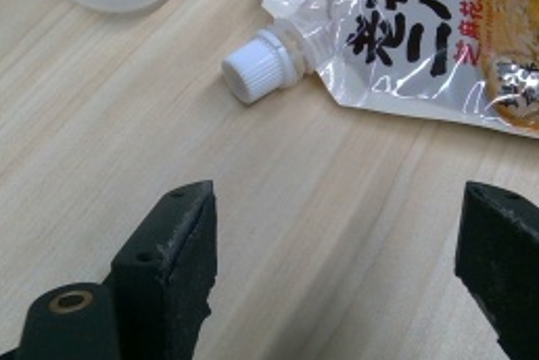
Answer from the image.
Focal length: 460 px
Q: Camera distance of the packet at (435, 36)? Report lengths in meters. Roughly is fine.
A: Roughly 0.16 m
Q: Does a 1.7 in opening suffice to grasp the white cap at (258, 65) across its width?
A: Yes
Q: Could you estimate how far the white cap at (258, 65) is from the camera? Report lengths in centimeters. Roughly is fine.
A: Roughly 15 cm
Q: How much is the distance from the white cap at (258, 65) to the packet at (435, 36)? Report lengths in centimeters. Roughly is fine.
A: Roughly 6 cm
